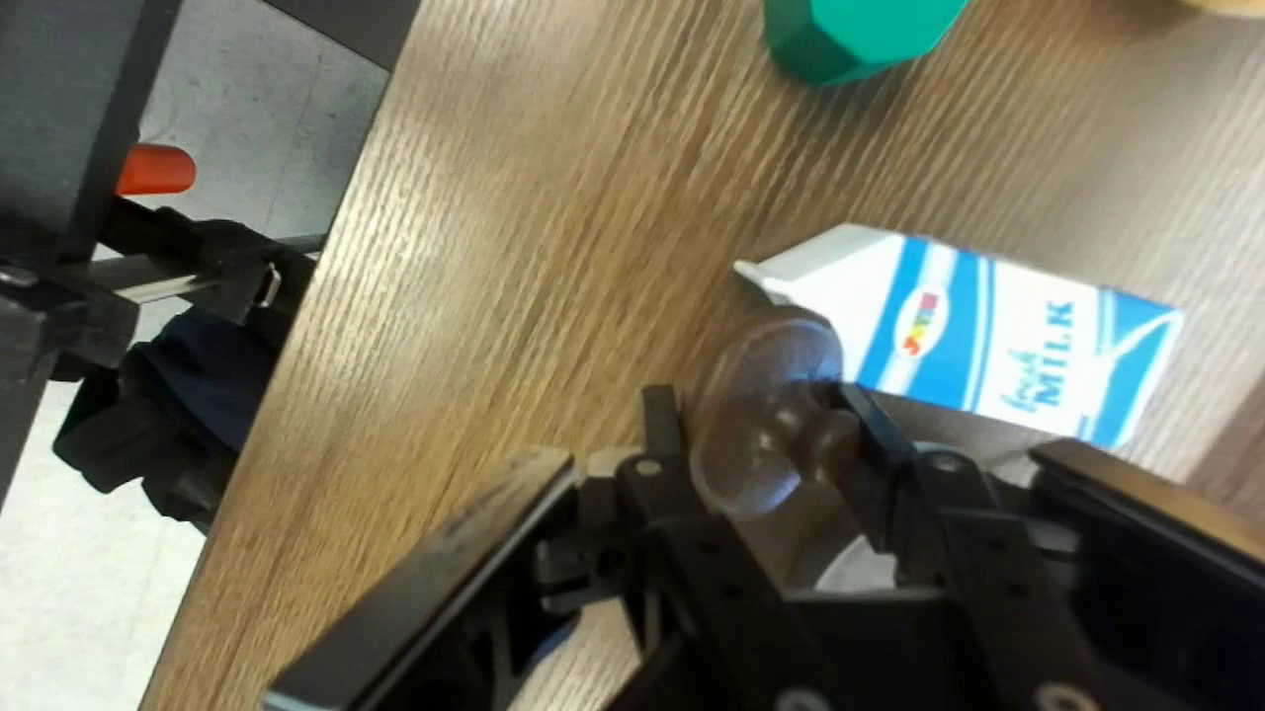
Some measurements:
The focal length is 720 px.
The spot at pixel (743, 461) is 7.3 centimeters above the table.
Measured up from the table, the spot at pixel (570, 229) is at 0.0 centimeters.
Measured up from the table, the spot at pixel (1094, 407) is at 4.7 centimeters.
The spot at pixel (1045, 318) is 4.8 centimeters above the table.
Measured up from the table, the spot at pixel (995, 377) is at 4.7 centimeters.
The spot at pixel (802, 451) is 7.7 centimeters above the table.
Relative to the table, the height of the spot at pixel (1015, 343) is 4.8 centimeters.
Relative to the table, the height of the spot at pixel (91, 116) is 2.1 centimeters.
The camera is 21.8 centimeters above the table.
